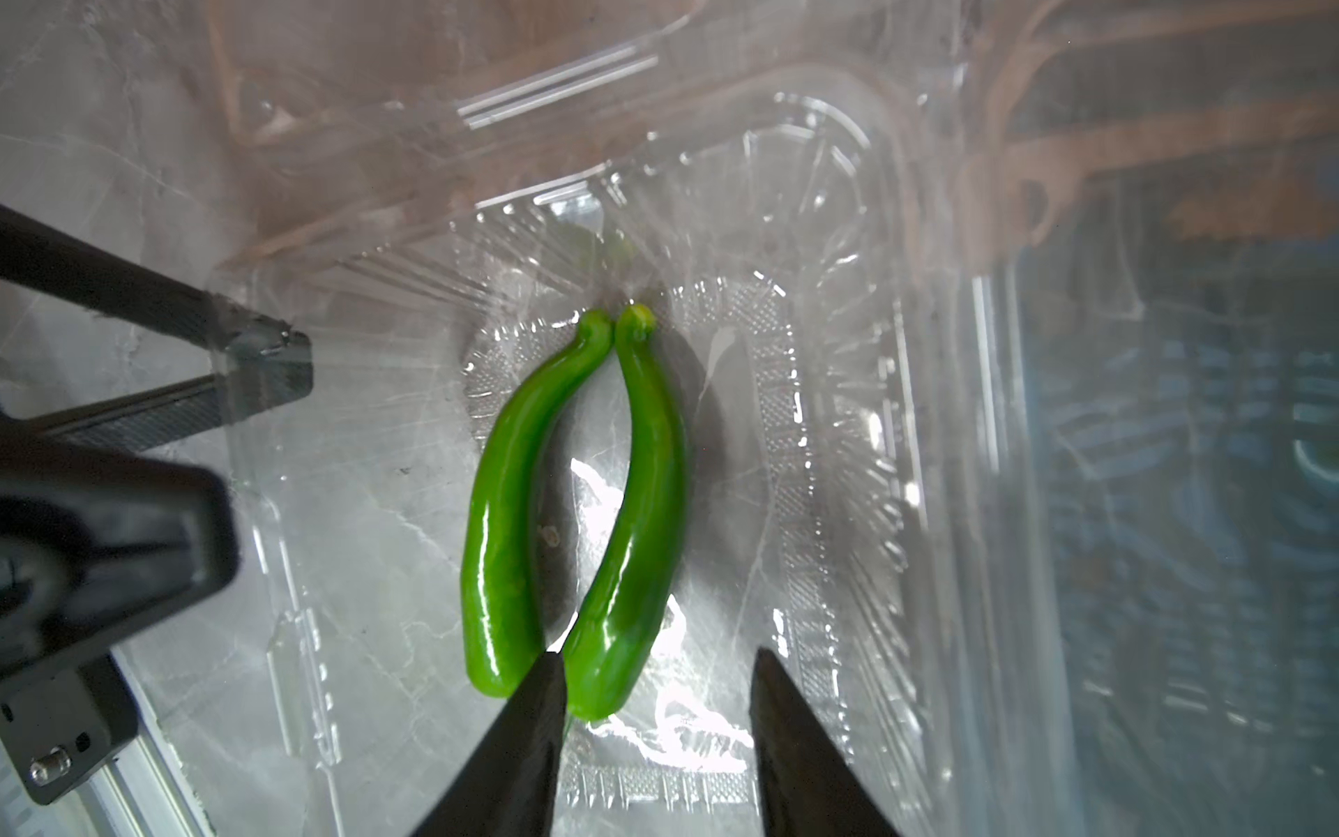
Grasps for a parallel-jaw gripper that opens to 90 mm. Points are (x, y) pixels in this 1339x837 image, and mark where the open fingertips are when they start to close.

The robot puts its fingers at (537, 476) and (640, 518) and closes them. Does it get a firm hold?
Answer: No

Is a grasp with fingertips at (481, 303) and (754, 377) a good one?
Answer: No

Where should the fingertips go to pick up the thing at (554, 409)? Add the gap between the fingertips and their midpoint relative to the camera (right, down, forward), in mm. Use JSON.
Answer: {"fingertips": [[461, 476], [732, 536]], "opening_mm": 82, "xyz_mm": [-19, 25, 133]}

